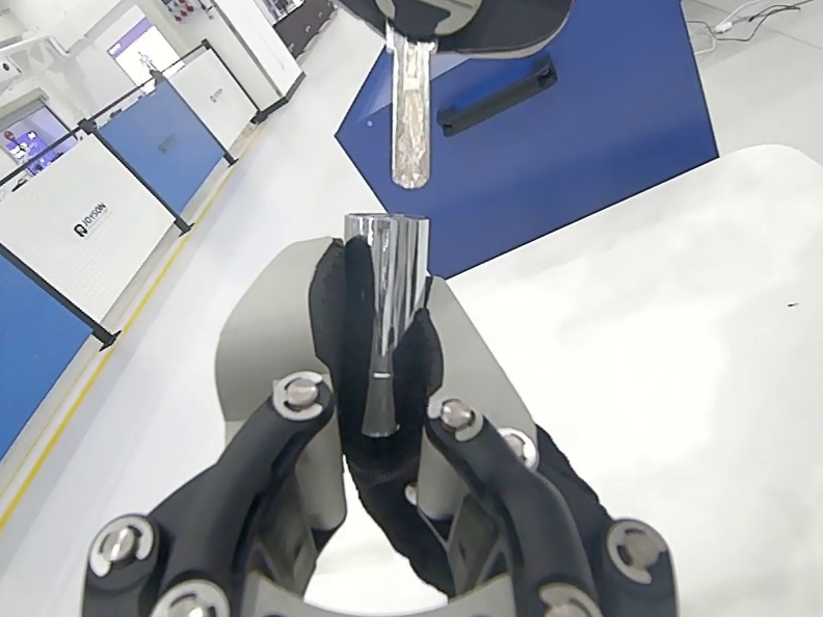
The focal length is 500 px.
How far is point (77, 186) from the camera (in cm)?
360.4
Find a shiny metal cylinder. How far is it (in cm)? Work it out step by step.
Position in the image: (396, 238)
Opposite edges: (386, 214), (386, 435)
Apparent size = 435 - 214 = 221 px
Real size ≈ 4.8 cm
Distance = focal length · real size / apparent size = 500 · 4.8 / 221 = 10.9 cm
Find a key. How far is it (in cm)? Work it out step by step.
Position in the image: (409, 146)
Opposite edges: (411, 39), (411, 188)
Apparent size = 188 - 39 = 149 px
Real size ≈ 2.9 cm
Distance = focal length · real size / apparent size = 500 · 2.9 / 149 = 9.7 cm
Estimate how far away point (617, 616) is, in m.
0.064
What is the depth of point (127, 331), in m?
3.354
